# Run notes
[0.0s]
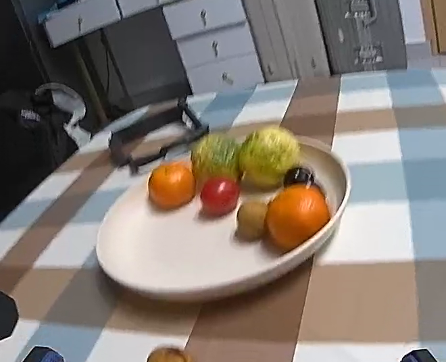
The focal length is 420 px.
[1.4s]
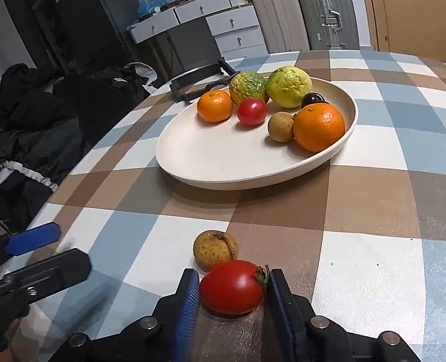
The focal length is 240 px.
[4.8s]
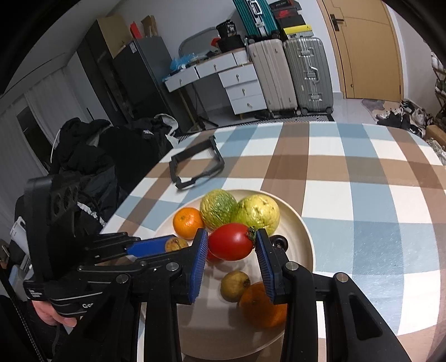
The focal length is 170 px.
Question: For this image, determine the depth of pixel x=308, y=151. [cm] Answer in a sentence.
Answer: From the lens, pixel x=308, y=151 is about 26.9 centimetres away.

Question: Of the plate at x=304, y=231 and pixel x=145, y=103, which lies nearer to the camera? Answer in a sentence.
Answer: Comparing the plate at x=304, y=231 and pixel x=145, y=103, the smaller distance from the camera belongs to the plate at x=304, y=231.

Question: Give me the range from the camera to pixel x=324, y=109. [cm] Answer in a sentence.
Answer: The image puts pixel x=324, y=109 at a depth of 124.7 centimetres.

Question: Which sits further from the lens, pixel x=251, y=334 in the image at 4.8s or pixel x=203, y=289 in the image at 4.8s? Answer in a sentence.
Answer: Of pixel x=203, y=289 in the image at 4.8s and pixel x=251, y=334 in the image at 4.8s, the one with the larger depth is pixel x=203, y=289 in the image at 4.8s.

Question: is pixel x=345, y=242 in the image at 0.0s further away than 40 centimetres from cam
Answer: No.

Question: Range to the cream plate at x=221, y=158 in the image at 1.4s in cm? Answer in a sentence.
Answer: Judging by eye, the cream plate at x=221, y=158 in the image at 1.4s is 22.3 centimetres from the camera.

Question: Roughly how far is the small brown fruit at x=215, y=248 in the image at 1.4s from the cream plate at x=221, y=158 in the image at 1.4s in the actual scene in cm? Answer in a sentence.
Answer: Taking depth into account, the small brown fruit at x=215, y=248 in the image at 1.4s and the cream plate at x=221, y=158 in the image at 1.4s are 11.1 centimetres apart.

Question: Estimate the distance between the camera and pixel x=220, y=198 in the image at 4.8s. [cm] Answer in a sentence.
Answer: The distance from the camera to pixel x=220, y=198 in the image at 4.8s is 18.9 centimetres.

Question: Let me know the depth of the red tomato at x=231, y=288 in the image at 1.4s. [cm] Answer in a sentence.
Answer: The z-distance from the camera to the red tomato at x=231, y=288 in the image at 1.4s is 10.6 centimetres.

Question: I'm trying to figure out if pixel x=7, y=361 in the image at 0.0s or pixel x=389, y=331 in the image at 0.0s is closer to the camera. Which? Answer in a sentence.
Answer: Looking at pixel x=7, y=361 in the image at 0.0s and pixel x=389, y=331 in the image at 0.0s, the camera sits closer to pixel x=389, y=331 in the image at 0.0s.

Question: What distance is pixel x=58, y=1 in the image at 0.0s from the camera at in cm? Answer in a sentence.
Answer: Looking through the camera, pixel x=58, y=1 in the image at 0.0s is about 201.2 centimetres away.

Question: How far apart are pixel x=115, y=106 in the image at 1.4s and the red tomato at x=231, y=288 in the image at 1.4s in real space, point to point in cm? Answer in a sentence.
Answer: The red tomato at x=231, y=288 in the image at 1.4s lies at a distance from pixel x=115, y=106 in the image at 1.4s of about 77.6 centimetres.

